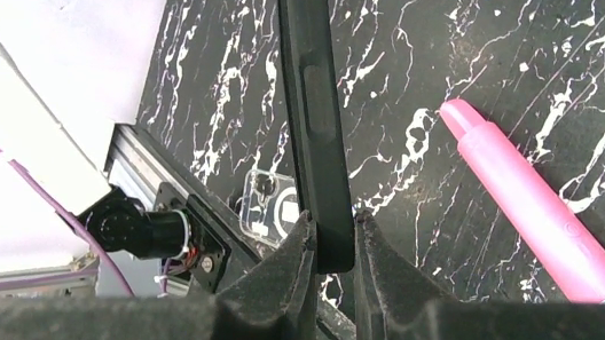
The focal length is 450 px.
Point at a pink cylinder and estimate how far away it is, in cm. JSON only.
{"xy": [537, 214], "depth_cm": 27.3}
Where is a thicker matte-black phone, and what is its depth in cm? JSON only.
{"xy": [314, 88], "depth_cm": 12.6}
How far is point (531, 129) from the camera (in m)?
0.310
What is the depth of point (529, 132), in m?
0.311
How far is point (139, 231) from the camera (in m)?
0.538
